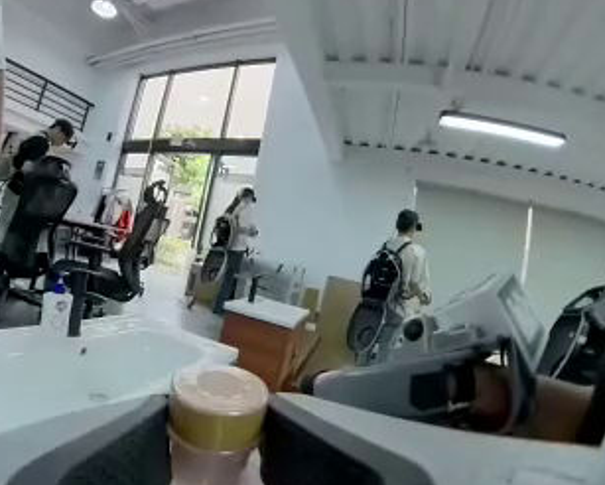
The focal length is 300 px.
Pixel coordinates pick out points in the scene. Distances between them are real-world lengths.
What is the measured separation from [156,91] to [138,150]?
149.9 centimetres

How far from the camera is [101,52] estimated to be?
5390mm

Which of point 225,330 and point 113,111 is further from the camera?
point 113,111

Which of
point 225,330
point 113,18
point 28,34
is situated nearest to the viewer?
point 225,330

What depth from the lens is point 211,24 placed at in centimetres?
484.8

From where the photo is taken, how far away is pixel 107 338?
2.233 ft

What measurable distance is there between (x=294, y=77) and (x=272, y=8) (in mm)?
3382

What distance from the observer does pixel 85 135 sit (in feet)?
18.85

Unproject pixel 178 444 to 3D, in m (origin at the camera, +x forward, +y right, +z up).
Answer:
(0.078, -0.036, -0.065)

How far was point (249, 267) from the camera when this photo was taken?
4.36 metres

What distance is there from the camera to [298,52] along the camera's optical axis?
218.5 centimetres

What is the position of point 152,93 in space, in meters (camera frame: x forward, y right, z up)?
(5.943, -3.302, 3.579)

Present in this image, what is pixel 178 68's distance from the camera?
19.008 feet

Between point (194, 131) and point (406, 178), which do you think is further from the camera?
point (194, 131)

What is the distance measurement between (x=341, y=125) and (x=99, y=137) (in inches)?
222.52

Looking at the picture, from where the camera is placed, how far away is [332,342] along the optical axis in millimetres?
4221

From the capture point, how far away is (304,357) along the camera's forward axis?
9.919 feet

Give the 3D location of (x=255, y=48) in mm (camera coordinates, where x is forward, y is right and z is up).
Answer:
(5277, -736, 3826)

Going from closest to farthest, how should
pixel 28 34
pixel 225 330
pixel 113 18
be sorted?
1. pixel 225 330
2. pixel 28 34
3. pixel 113 18

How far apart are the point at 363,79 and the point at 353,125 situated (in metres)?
1.36

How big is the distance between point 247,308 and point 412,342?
1.54 m

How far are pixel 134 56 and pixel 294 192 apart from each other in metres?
4.99
